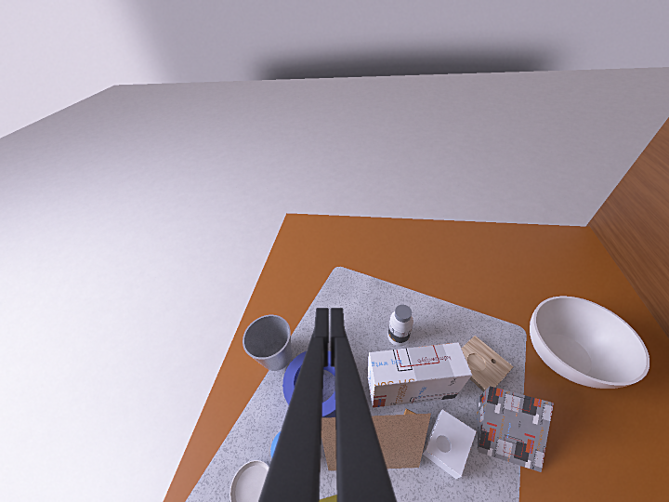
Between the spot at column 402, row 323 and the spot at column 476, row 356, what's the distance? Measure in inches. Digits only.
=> 6.4
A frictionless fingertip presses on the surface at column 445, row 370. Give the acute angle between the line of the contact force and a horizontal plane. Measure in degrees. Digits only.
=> 90
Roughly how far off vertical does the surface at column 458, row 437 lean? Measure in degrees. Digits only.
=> 90
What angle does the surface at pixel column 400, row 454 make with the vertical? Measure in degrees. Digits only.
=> 13
